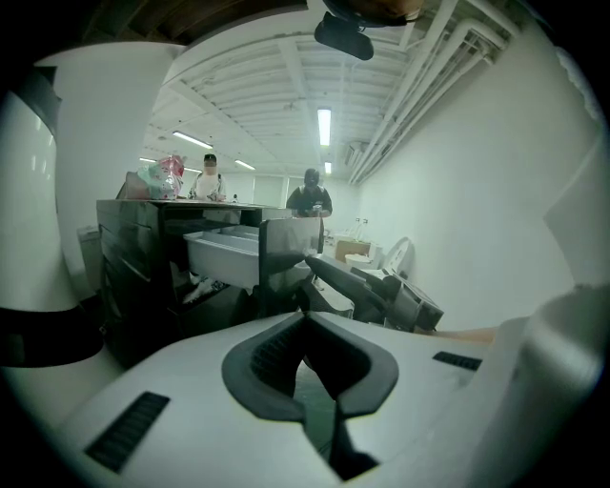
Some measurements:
Depth estimate for the drawer near (224, 253), please. -> 0.5 ft, roughly.
Depth estimate for the spot at (338, 139), please. -> 8.5 ft, roughly.
Depth estimate for the spot at (335, 180), please. -> 14.9 ft, roughly.
